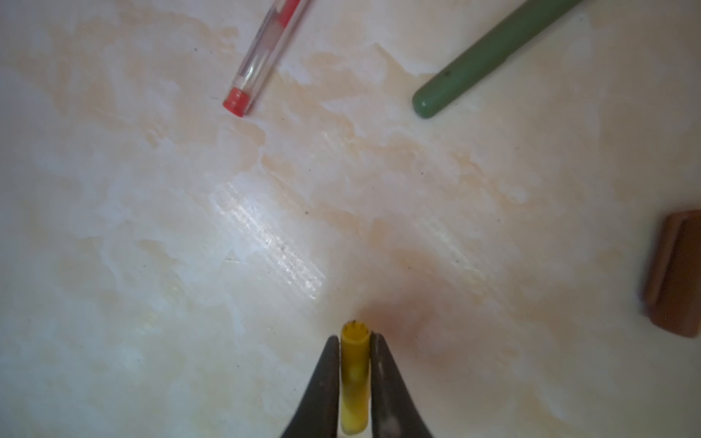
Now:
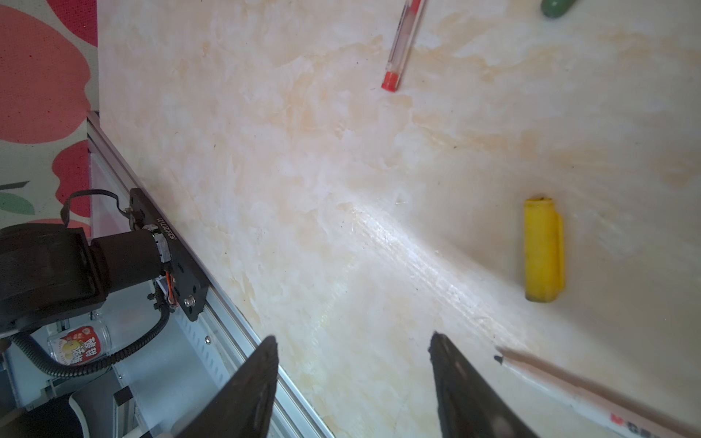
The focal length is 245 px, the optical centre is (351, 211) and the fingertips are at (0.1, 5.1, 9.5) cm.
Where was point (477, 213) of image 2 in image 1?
[318, 294]
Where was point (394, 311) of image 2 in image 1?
[204, 388]
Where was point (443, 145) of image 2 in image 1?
[294, 206]
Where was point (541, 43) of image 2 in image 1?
[406, 135]
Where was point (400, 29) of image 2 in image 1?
[260, 37]
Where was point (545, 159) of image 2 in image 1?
[389, 254]
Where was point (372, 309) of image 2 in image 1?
[176, 385]
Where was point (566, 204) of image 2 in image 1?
[398, 302]
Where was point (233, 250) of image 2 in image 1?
out of view
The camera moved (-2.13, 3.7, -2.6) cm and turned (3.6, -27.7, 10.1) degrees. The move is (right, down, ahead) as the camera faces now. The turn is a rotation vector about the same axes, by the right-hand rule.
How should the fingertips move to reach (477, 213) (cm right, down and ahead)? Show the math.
Same point in image 1: (318, 294)
Lens distortion: small
With the camera's turn undone = (318, 294) rotated by (-3.6, 27.7, -10.1) degrees = (459, 312)
Disparity in y = 312 - 213 = 99 px
Pixels from centre = 312 - 211 = 101 px
Depth = (focal length · move down - pixels from centre · move ahead) / disparity = (245 · 3.7 - 101 · (-2.6)) / 99 = (906.5 - (-262.6)) / 99 = 1169.1 / 99 = 11.8 cm
Right of the camera = (x - centre x) · depth / focal length = (477 - 351) · 11.8 / 245 = 6.1 cm
Down from the camera = (y - centre y) · depth / focal length = (213 - 211) · 11.8 / 245 = 0.1 cm
From the fingertips = (right, down, depth) - fingertips = (6.1, 0.1, 11.8) - (0.1, 5.1, 9.5) = (6.0, -5.0, 2.3) cm
Between the fingers? no
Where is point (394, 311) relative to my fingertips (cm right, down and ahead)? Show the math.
Same point in image 1: (204, 388)
Lens distortion: small
With the camera's turn undone = (204, 388) rotated by (-3.6, 27.7, -10.1) degrees = (364, 400)
Disparity in y = 400 - 311 = 89 px
Pixels from centre = 400 - 211 = 189 px
Depth = (focal length · move down - pixels from centre · move ahead) / disparity = (245 · 3.7 - 189 · (-2.6)) / 89 = (906.5 - (-491.4)) / 89 = 1397.9 / 89 = 15.7 cm
Right of the camera ≈ 2.7 cm
Down from the camera ≈ 6.0 cm
From the fingertips = (right, down, depth) - fingertips = (2.7, 6.0, 15.7) - (0.1, 5.1, 9.5) = (2.6, 0.9, 6.2) cm
Between the fingers? no
